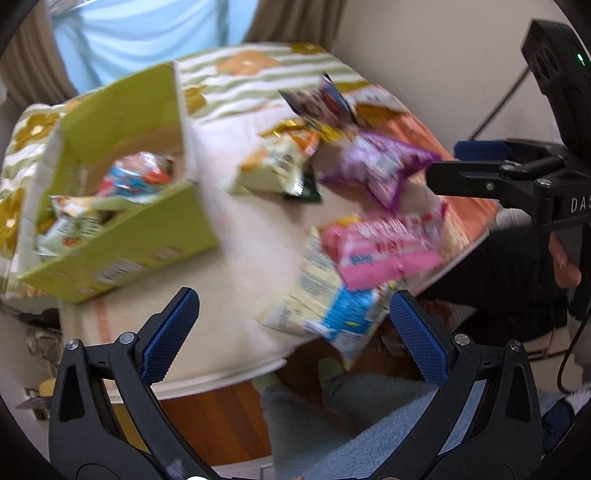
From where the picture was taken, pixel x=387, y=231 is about 22cm away.
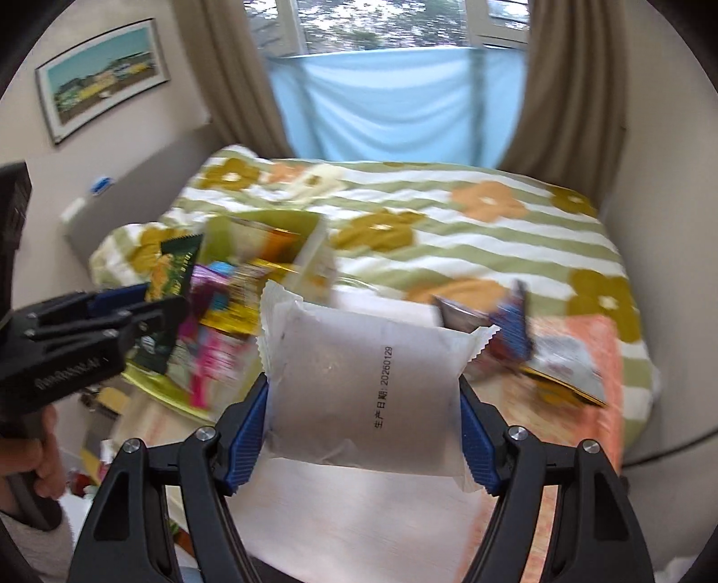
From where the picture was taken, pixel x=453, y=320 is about 29cm away.
